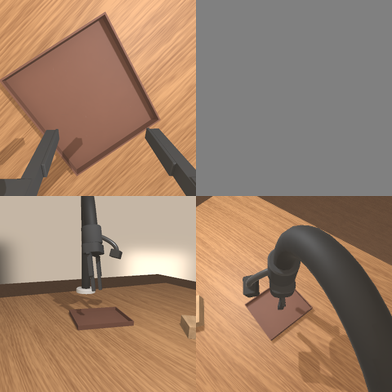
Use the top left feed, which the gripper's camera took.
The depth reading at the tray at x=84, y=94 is 0.19m.
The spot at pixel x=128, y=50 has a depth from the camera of 0.20m.
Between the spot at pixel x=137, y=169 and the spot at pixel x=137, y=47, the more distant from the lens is the spot at pixel x=137, y=169.
